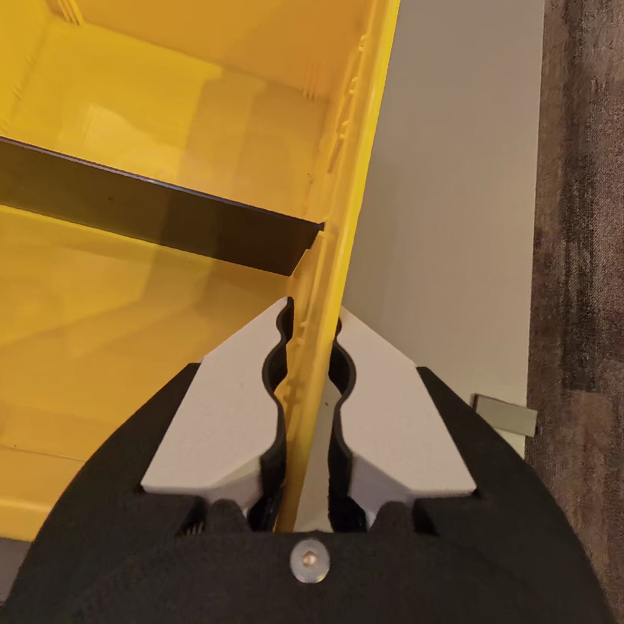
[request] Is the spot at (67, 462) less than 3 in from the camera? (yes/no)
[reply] no
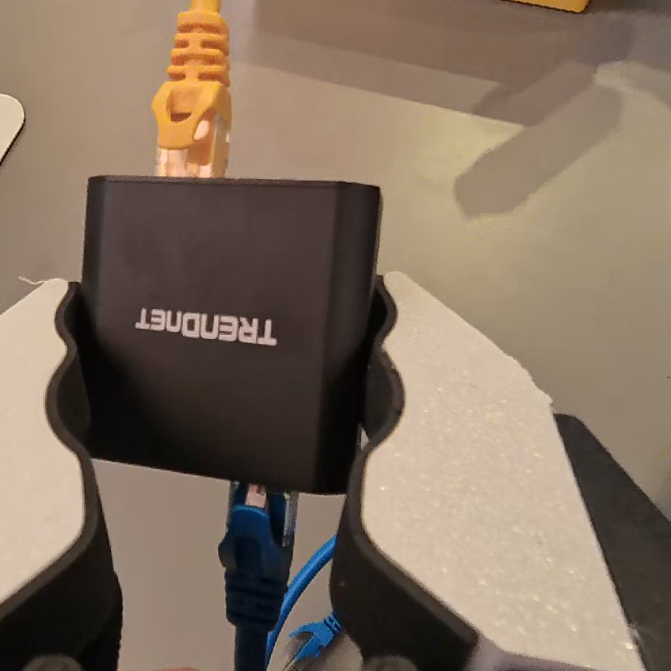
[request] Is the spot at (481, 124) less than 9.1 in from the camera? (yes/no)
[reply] no
